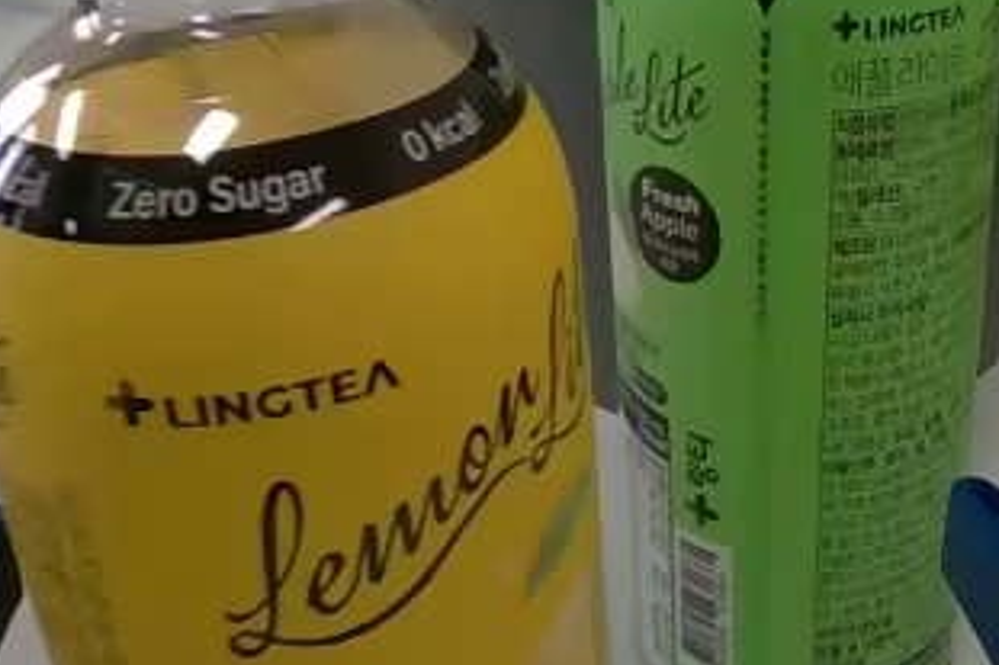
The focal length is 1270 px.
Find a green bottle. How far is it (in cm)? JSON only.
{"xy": [801, 27], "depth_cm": 17.3}
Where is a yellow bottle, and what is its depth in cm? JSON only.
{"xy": [271, 342], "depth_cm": 10.0}
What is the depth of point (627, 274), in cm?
21.1
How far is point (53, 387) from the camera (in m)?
0.104
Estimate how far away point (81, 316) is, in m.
0.101
